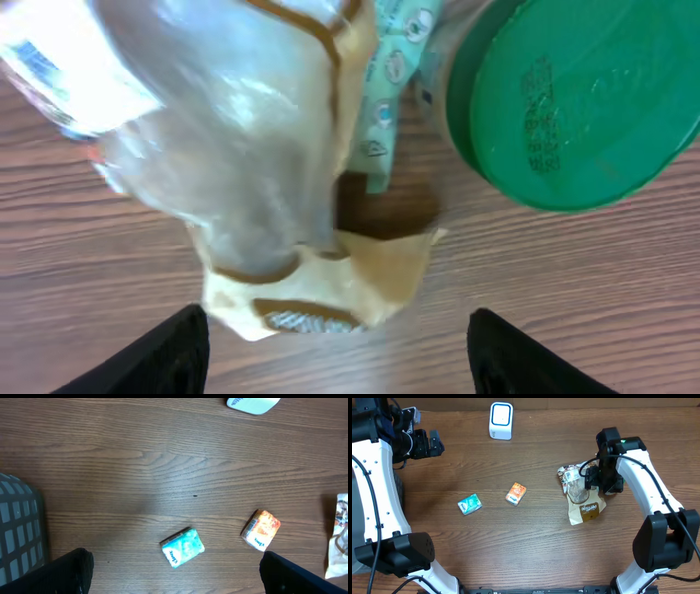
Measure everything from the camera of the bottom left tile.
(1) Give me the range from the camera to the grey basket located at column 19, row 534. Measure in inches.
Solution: 8.9 in
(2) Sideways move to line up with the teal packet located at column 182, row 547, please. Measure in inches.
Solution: right 0.6 in
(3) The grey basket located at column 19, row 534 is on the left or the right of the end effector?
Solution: left
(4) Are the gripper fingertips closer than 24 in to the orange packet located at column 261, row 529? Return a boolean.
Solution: true
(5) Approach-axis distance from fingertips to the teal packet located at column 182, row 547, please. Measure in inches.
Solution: 7.6 in
